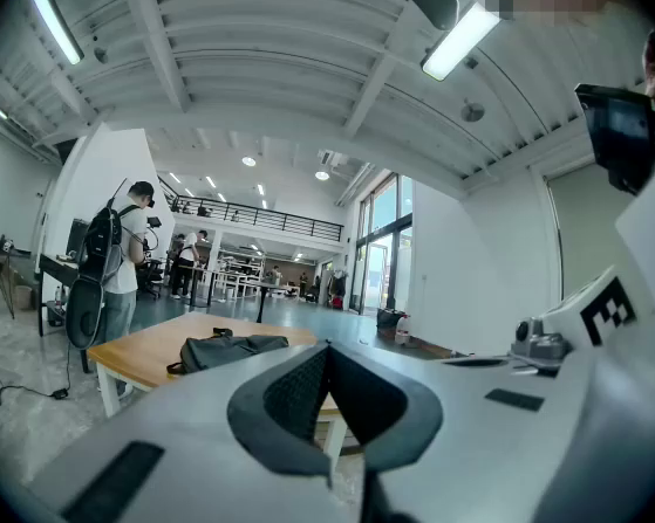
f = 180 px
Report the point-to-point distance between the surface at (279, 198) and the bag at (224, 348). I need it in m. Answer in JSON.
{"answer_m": 6.61}
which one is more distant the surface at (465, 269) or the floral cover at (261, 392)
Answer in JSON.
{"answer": null}
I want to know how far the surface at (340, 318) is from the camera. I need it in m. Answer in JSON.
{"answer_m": 4.61}
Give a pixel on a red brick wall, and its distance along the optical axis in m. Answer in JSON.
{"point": null, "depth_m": null}
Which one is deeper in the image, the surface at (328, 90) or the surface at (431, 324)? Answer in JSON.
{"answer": "surface at (431, 324)"}
